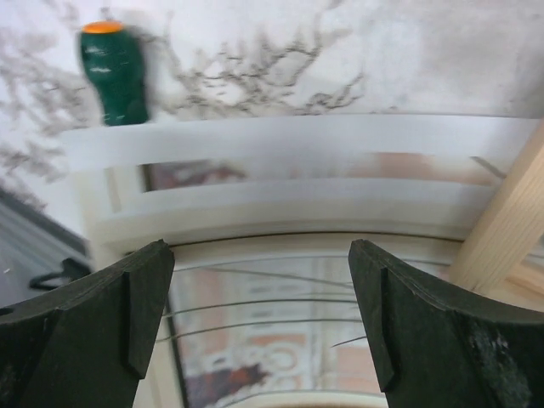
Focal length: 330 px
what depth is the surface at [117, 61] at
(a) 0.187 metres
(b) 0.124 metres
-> a
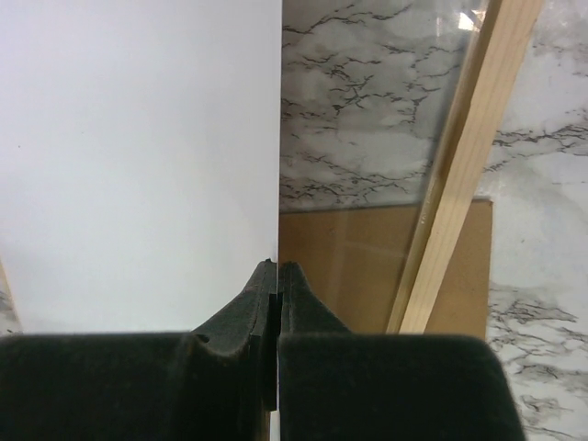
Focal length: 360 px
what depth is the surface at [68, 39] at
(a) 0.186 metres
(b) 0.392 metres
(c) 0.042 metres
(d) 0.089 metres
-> a
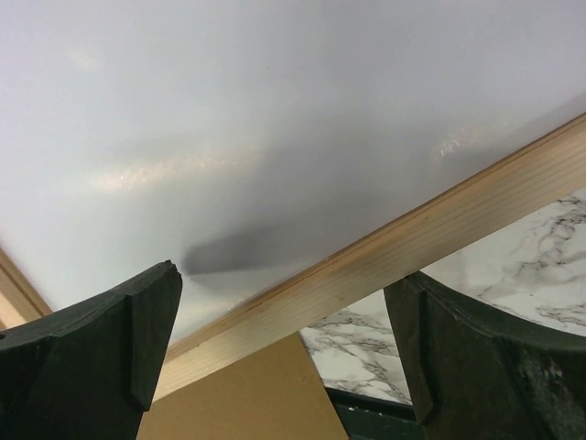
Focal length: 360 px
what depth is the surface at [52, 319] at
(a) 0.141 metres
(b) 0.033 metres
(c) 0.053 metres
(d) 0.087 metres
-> d
